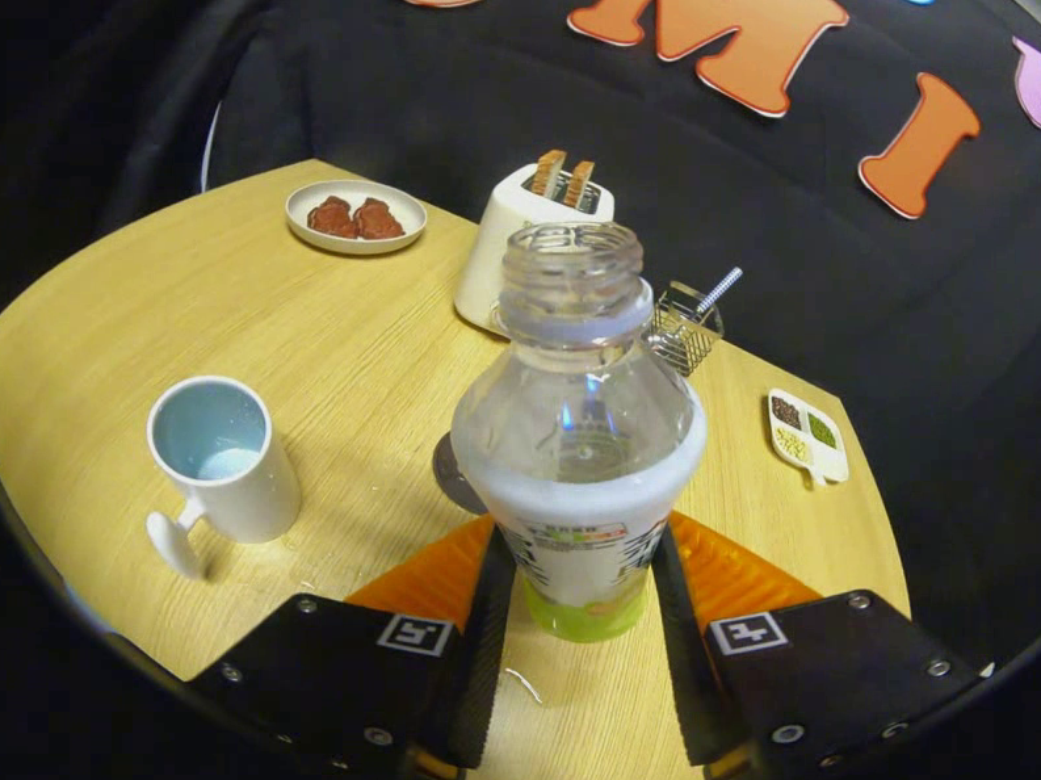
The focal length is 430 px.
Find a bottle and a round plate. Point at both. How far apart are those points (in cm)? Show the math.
Bottle: at (576, 423), depth ≈ 8.5 cm
Round plate: at (348, 189), depth ≈ 54.9 cm
Gap across the image ≈ 45.8 cm
Depth gap = 54.9 - 8.5 = 46.4 cm
Distance = sqrt(gap across the image^2 + depth gap^2) = sqrt(45.8^2 + 46.4^2) = 65.2 cm
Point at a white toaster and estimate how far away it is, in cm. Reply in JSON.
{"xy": [517, 209], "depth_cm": 36.8}
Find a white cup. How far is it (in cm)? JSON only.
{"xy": [238, 495], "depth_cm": 15.3}
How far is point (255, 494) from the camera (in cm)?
16.5
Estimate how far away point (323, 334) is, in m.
0.35
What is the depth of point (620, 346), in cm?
8.5
